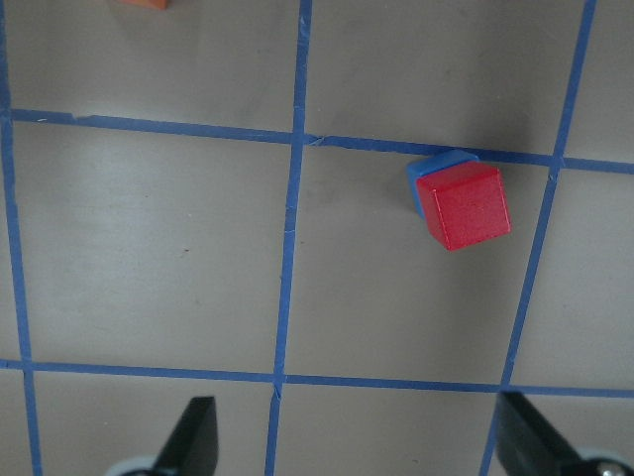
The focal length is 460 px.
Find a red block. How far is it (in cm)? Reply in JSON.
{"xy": [463, 198], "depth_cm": 32.9}
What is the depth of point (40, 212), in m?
0.409
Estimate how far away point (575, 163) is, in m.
0.423
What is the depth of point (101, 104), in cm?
38.7
